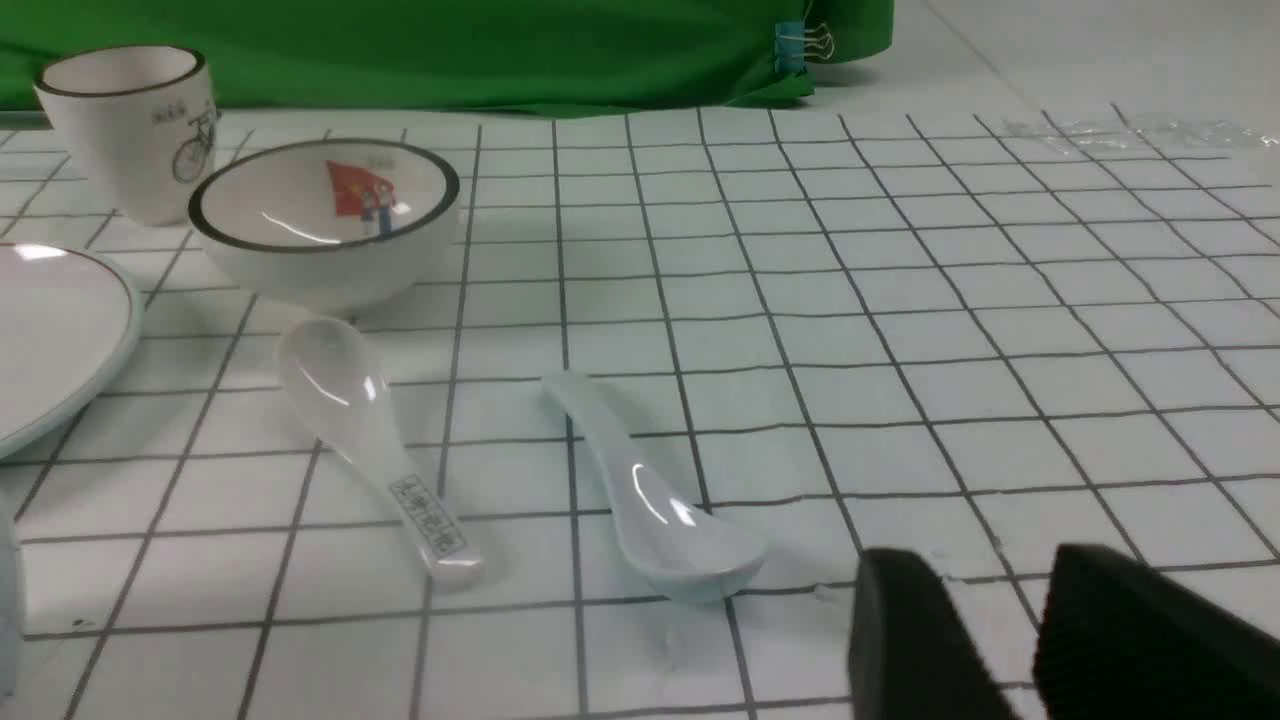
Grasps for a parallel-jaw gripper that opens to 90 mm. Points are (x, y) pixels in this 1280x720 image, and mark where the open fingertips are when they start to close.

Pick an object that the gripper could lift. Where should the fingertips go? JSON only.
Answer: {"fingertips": [[332, 495], [437, 443]]}

